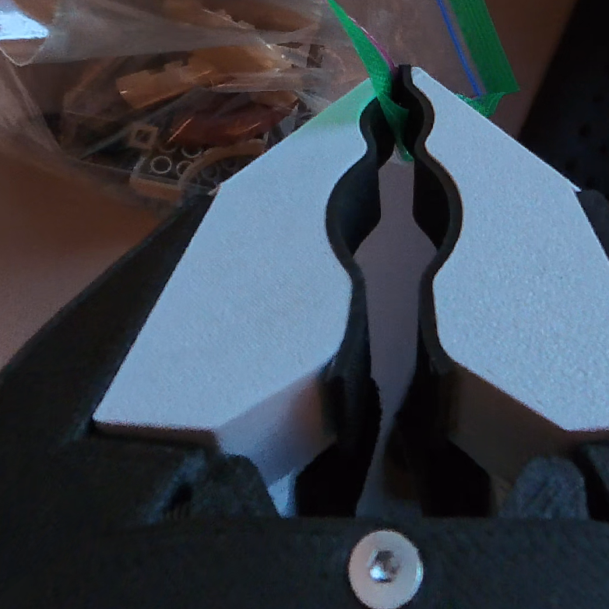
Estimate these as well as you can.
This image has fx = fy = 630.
### distance from camera to the spot at (418, 8)?
0.132 metres

### distance from camera to the spot at (103, 586)?
0.060 metres

### distance from camera to the spot at (40, 47)?
0.158 metres

### distance from camera to the spot at (446, 543)?
0.058 metres

### distance from camera to the spot at (507, 521)?
0.058 metres

### distance from camera to the spot at (283, 53)?
0.139 metres

### Quick one: depth of the spot at (460, 472)?
0.358 metres

